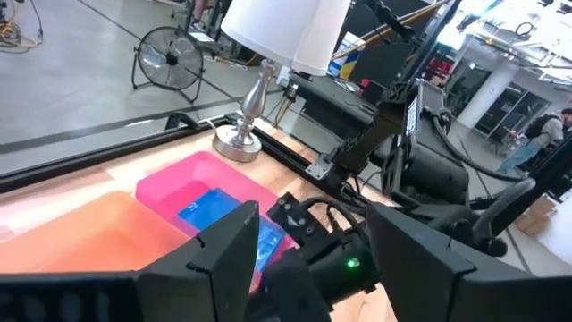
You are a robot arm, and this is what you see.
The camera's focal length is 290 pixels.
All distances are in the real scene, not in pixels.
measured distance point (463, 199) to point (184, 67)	2.90 m
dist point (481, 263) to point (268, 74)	0.66 m
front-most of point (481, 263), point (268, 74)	Point (481, 263)
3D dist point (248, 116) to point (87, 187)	0.37 m
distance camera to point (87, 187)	0.48 m
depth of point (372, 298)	0.54 m
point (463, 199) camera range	0.29 m
